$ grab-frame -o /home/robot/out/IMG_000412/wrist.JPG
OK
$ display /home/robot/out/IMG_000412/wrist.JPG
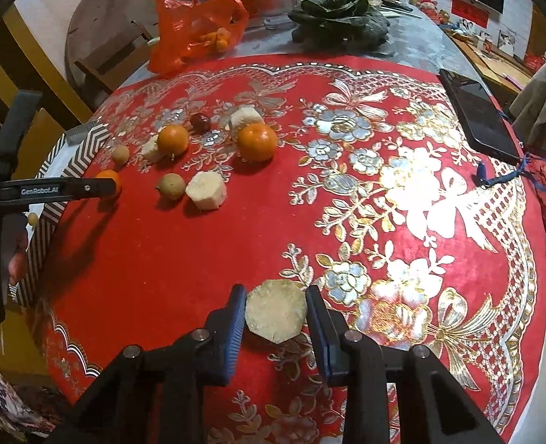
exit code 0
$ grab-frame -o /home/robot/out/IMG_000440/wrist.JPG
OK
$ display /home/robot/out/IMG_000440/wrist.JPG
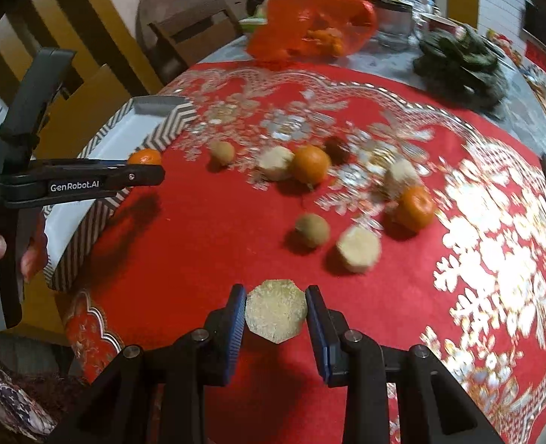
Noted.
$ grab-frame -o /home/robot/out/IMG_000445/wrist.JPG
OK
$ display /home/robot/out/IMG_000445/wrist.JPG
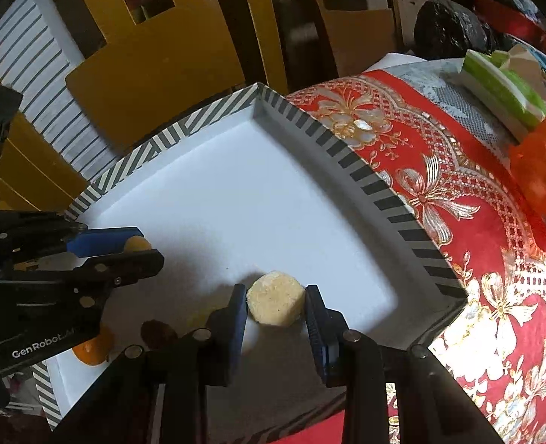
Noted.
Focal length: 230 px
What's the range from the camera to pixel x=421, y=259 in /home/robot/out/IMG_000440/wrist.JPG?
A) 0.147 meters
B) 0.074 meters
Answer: A)
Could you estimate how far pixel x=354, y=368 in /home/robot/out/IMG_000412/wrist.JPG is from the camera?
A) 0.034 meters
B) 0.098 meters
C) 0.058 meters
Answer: C)
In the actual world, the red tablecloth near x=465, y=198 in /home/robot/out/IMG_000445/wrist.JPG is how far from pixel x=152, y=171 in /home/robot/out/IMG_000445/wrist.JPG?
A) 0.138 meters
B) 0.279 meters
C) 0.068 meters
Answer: B)
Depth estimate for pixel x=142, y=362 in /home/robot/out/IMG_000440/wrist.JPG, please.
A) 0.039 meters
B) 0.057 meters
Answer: B)
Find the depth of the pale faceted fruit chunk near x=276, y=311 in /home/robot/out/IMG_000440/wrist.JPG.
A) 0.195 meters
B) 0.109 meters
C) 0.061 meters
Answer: B)
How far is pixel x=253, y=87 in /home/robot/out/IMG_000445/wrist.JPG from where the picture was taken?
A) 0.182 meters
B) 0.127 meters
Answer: A)
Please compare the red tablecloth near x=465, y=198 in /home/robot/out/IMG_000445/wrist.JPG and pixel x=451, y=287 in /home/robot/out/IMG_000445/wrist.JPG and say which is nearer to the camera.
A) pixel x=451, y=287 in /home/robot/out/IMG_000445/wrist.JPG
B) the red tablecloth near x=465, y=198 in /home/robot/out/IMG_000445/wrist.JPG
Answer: A)
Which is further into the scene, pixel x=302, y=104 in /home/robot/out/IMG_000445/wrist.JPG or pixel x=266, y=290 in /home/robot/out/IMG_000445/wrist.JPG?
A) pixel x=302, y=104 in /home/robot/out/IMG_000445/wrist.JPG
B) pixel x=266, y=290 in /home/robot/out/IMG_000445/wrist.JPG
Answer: A)
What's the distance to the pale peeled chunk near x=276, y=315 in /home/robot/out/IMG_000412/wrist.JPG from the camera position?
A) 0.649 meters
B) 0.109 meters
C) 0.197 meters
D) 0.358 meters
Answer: B)
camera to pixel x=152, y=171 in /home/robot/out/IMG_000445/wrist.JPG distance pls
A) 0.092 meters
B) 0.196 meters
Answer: B)
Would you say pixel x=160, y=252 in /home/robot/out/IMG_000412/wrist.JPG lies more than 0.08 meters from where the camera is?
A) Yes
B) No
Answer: A)
